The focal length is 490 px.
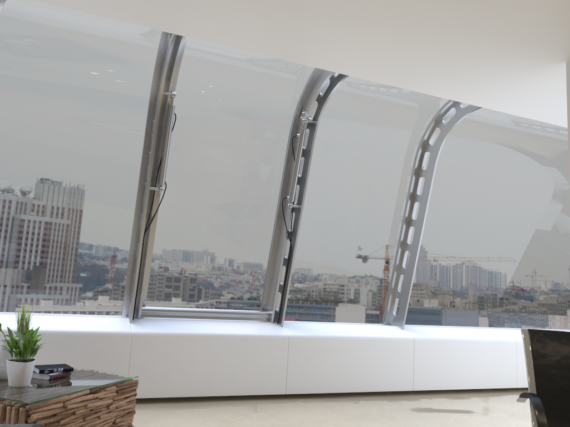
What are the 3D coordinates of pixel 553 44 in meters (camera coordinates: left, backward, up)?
(-1.87, -3.44, 1.18)

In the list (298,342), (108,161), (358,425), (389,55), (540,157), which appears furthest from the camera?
(540,157)

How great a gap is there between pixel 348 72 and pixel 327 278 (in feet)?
8.24

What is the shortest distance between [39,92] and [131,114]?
785 millimetres

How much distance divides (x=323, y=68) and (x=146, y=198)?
1959mm

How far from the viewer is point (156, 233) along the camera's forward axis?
4.92 meters

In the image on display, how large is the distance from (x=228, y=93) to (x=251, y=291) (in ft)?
6.92

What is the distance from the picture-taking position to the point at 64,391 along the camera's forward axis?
2961 millimetres

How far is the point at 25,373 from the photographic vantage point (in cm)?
303

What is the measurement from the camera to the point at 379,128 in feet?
18.1

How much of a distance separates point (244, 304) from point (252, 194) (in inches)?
47.7

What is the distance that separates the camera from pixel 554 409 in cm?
271

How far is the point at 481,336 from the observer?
6045 millimetres

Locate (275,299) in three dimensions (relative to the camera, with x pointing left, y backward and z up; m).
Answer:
(0.10, -5.25, -0.92)

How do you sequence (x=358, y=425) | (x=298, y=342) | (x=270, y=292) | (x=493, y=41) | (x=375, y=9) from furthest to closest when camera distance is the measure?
(x=270, y=292) → (x=298, y=342) → (x=358, y=425) → (x=493, y=41) → (x=375, y=9)

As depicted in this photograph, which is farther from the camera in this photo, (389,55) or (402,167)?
(402,167)

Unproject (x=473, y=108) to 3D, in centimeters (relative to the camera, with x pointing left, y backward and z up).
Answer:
(-194, -508, 108)

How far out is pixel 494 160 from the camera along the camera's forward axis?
6185mm

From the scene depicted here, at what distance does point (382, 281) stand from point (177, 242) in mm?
2504

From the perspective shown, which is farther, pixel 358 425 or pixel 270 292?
pixel 270 292

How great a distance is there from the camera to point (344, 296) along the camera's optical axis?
5803 millimetres

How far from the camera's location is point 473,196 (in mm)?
6208

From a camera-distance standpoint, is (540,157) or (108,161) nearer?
(108,161)
